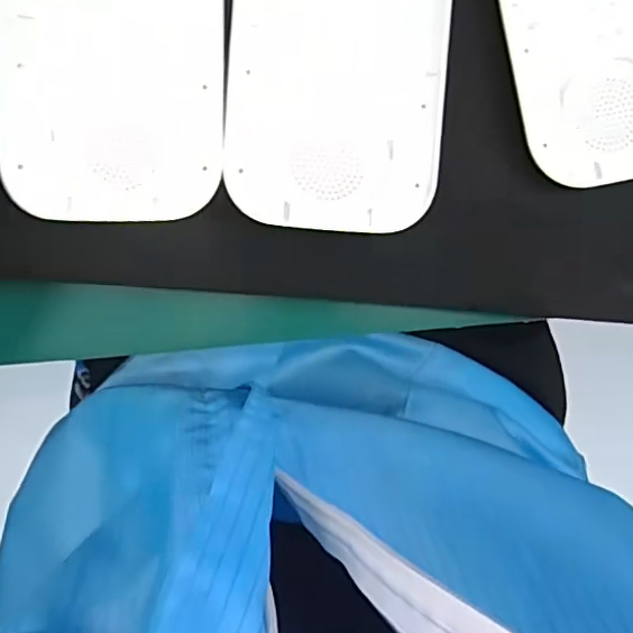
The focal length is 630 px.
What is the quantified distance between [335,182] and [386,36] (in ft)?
0.23

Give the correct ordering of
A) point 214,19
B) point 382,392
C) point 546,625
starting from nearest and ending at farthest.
point 546,625 < point 214,19 < point 382,392

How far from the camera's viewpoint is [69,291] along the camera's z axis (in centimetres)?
40.8

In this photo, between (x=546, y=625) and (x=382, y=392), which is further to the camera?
(x=382, y=392)

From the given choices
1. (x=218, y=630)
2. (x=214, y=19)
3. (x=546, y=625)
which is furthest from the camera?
(x=214, y=19)

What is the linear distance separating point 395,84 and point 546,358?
0.27 metres

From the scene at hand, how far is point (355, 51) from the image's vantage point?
0.28 m

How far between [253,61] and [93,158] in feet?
0.27

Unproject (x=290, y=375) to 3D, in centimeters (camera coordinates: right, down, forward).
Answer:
(-1.6, 3.6, 39.3)

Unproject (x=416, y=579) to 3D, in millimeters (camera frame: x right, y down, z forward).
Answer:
(27, 70, 174)

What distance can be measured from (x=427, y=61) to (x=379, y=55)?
22 millimetres

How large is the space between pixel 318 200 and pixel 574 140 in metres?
0.13

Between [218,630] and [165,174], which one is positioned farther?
[165,174]

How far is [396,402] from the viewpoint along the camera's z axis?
1.238ft

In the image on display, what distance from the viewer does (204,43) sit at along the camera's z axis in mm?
269

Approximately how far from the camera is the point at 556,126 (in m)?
0.29

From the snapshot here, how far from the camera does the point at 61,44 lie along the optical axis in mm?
269

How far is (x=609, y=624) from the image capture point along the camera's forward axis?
0.21 m

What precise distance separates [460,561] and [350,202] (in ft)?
0.50

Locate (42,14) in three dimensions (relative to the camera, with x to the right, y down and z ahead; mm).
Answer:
(-122, -134, 267)

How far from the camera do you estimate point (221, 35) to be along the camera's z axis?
268 millimetres

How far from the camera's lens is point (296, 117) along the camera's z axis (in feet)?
0.92

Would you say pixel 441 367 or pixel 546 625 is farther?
pixel 441 367
